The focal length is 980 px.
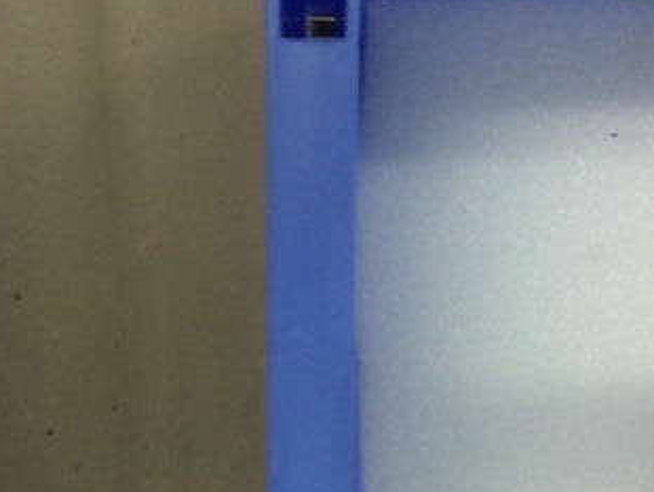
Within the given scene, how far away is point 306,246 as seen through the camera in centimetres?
12.6

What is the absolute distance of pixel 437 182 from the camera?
0.811 ft

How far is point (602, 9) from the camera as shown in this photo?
242mm

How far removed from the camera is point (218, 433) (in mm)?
271

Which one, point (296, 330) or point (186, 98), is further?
point (186, 98)

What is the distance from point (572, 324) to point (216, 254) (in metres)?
0.096

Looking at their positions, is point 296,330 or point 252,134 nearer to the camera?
point 296,330

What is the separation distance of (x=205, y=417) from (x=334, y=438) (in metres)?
0.146

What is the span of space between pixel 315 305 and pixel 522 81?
137 millimetres

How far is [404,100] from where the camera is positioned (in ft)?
0.798

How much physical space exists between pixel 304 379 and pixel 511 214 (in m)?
0.134

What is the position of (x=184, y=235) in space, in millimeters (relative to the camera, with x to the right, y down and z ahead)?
(-39, -3, 263)

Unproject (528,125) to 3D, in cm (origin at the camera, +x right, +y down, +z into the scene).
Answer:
(5.0, -3.0, 24.7)

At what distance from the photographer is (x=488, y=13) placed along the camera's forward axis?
0.241 m

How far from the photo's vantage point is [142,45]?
255mm

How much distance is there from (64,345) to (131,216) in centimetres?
4.1

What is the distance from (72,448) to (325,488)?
16.1 centimetres

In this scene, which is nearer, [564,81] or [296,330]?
[296,330]

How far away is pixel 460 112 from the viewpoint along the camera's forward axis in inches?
9.69

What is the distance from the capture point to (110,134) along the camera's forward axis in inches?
10.18

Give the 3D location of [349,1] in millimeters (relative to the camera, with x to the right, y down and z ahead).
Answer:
(3, -30, 122)
